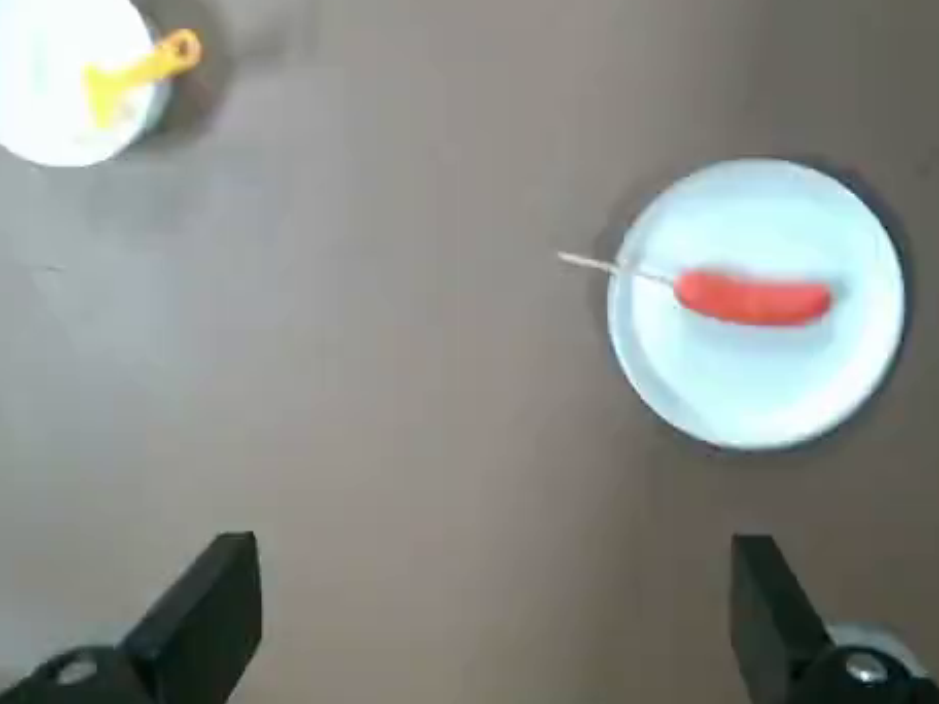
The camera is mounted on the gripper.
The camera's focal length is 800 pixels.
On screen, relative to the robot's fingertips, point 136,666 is lower.
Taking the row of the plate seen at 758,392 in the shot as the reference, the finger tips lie below it.
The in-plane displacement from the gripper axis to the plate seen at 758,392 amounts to 15 centimeters right and 7 centimeters down.
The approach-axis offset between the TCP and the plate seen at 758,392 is 36 centimeters.
